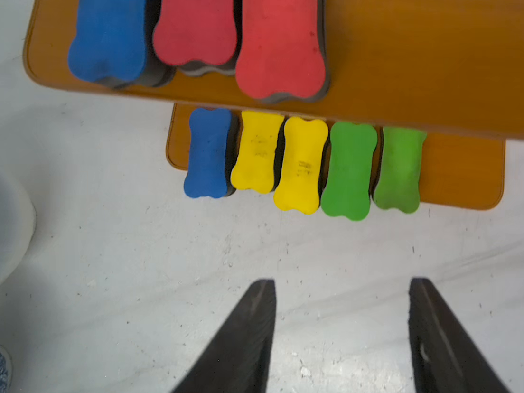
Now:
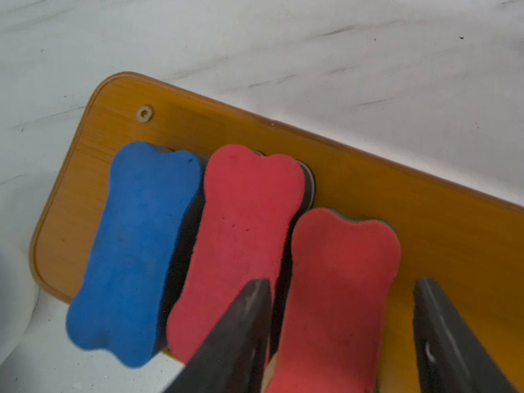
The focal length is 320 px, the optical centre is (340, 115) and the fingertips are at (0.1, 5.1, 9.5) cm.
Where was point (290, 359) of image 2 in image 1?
[253, 31]
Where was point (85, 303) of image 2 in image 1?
[81, 46]
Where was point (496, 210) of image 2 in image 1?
out of view
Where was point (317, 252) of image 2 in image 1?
out of view
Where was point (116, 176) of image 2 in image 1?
out of view
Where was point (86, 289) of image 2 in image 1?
[80, 36]
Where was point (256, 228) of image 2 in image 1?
out of view
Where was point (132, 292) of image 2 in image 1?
[119, 27]
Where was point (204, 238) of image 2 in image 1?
out of view
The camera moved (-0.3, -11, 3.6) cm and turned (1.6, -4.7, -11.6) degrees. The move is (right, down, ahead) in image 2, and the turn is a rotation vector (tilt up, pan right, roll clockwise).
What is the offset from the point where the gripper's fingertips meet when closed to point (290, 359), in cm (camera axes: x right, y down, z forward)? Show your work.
Same point in image 1: (253, 31)
Lens distortion: small
Without the rotation = (253, 31) rotated by (-1.6, 4.7, 11.6) degrees = (298, 29)
Parallax in y = 29 - 359 = -330 px
Pixels from centre = 29 - 115 = -86 px
Depth = (focal length * move down - pixels from centre * move ahead) / parallax = (320 * (-11) - (-86) * 3.6) / (-330) = (-3520 - (-309.6)) / (-330) = -3210.4 / (-330) = 9.7 cm
Right of the camera: about -1.5 cm
Down from the camera: about 6.9 cm
Offset = (right, down, depth) - fingertips = (-1.5, 6.9, 9.7) - (0.1, 5.1, 9.5) = (-1.6, 1.8, 0.2) cm
Between the fingers? maybe
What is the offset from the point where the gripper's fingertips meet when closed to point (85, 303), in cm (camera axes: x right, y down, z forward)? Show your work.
Same point in image 1: (81, 46)
Lens distortion: small
Without the rotation = (81, 46) rotated by (-1.6, 4.7, 11.6) degrees = (140, 14)
Parallax in y = 14 - 303 = -289 px
Pixels from centre = 14 - 115 = -101 px
Depth = (focal length * move down - pixels from centre * move ahead) / parallax = (320 * (-11) - (-101) * 3.6) / (-289) = (-3520 - (-363.6)) / (-289) = -3156.4 / (-289) = 10.9 cm
Right of the camera: about -8.7 cm
Down from the camera: about 6.0 cm
Offset = (right, down, depth) - fingertips = (-8.7, 6.0, 10.9) - (0.1, 5.1, 9.5) = (-8.8, 0.9, 1.4) cm
Between the fingers? no
